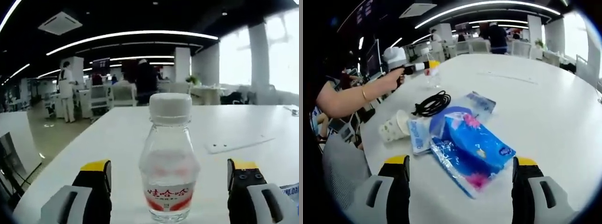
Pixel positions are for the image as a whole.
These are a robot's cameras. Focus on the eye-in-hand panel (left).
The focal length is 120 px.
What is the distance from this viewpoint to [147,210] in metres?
0.147

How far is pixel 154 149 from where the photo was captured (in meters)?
0.089

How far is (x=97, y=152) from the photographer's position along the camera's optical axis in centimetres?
31.8

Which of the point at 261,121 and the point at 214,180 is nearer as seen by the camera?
the point at 214,180

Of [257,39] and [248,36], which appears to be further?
[248,36]

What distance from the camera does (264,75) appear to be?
169.0 cm

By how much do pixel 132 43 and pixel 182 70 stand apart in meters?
2.630

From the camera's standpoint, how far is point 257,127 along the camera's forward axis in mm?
381

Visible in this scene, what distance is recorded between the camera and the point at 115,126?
1.689 feet

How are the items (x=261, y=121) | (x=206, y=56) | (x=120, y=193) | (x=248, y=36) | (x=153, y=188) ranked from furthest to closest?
(x=206, y=56) → (x=248, y=36) → (x=261, y=121) → (x=120, y=193) → (x=153, y=188)

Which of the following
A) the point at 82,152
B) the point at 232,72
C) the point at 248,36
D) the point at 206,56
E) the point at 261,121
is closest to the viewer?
the point at 82,152

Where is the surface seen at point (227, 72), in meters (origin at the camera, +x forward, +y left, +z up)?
(3.256, -2.536, 1.318)

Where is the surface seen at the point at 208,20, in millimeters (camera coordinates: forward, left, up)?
(2394, -1582, 2615)

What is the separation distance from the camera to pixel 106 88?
8.059 ft

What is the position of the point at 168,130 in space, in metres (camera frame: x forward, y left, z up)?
(0.087, -0.014, -0.014)

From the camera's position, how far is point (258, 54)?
1733 mm

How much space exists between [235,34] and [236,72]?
1.265 metres

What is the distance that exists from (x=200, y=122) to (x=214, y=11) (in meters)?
3.262

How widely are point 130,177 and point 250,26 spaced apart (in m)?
3.835

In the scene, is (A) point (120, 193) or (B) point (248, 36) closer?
(A) point (120, 193)

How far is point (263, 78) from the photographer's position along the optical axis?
69.38 inches

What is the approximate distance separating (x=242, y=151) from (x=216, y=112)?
0.425 meters

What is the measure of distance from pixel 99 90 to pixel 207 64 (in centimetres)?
445.3
